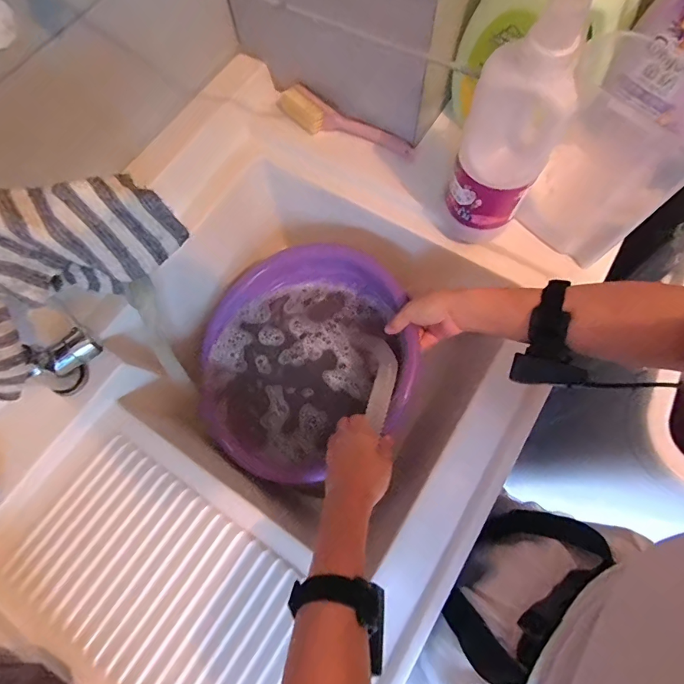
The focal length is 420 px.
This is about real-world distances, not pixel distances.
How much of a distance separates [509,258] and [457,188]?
0.439 ft

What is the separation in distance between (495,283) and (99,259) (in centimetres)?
47.8

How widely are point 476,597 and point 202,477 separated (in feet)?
1.102

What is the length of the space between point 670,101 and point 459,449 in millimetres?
509

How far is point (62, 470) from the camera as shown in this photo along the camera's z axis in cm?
49.7

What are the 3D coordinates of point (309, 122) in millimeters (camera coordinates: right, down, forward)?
(-48, -325, 620)

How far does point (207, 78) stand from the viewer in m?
0.589

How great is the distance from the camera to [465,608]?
0.436m

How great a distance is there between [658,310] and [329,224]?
1.538 feet

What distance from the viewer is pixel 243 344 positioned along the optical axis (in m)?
0.658

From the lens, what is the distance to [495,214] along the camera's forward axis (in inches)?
19.90

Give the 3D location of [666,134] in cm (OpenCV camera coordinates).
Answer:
(29.0, -18.6, 37.6)

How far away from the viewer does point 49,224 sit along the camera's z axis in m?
0.283

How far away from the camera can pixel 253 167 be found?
0.655 meters

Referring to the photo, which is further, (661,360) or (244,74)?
(244,74)

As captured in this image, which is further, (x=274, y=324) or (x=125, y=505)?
(x=274, y=324)

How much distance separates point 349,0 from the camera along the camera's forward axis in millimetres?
488

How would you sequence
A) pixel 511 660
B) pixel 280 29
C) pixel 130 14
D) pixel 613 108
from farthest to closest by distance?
1. pixel 280 29
2. pixel 130 14
3. pixel 613 108
4. pixel 511 660

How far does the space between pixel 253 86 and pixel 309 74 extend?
86mm

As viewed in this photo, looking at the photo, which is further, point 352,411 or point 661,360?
point 352,411

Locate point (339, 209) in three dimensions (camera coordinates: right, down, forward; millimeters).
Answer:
(-4, -206, 651)

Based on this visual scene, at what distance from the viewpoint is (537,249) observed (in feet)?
1.869

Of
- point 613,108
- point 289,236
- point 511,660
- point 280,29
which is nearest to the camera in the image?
point 511,660
